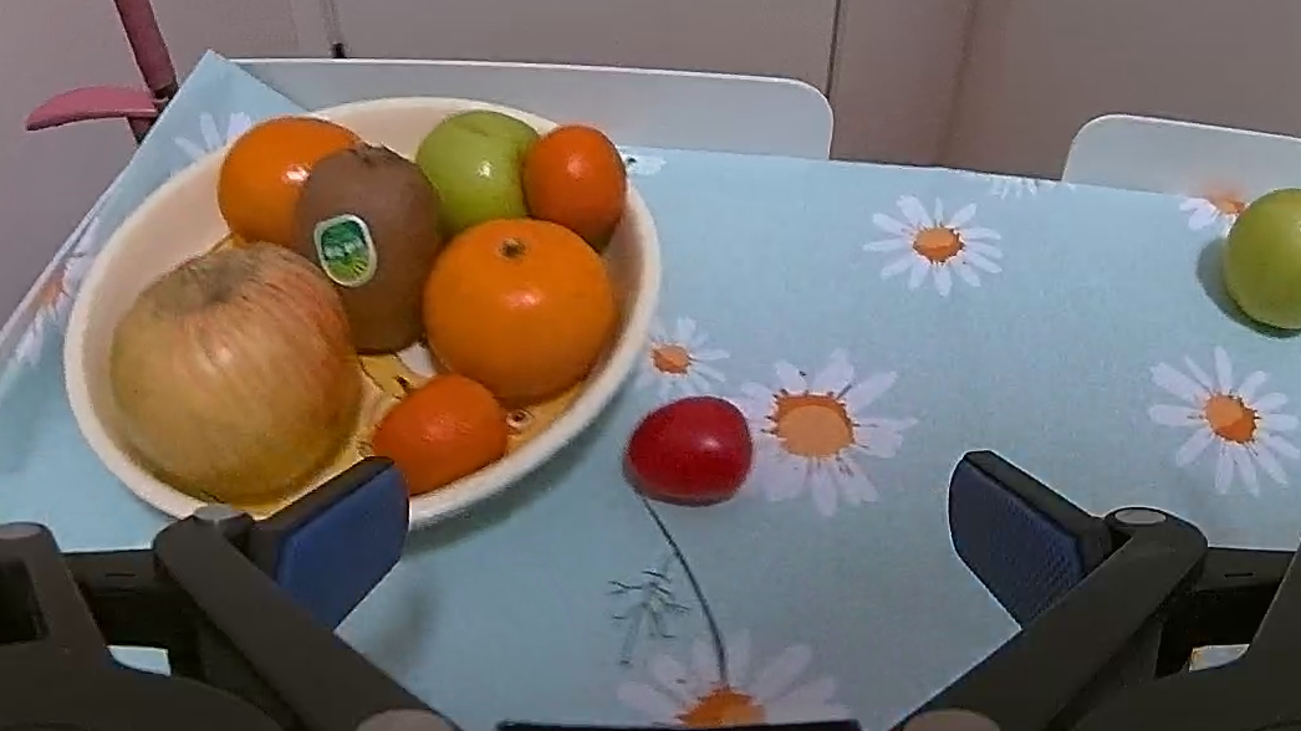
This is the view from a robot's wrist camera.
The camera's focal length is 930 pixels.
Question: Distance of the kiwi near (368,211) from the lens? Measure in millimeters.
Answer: I'd say 267 millimeters.

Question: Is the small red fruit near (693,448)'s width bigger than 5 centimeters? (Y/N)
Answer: N

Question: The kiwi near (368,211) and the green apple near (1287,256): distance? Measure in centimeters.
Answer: ~32.2 centimeters

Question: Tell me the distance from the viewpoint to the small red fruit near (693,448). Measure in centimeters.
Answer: Estimated at 25.2 centimeters.

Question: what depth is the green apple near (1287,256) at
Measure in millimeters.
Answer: It's about 293 millimeters away.

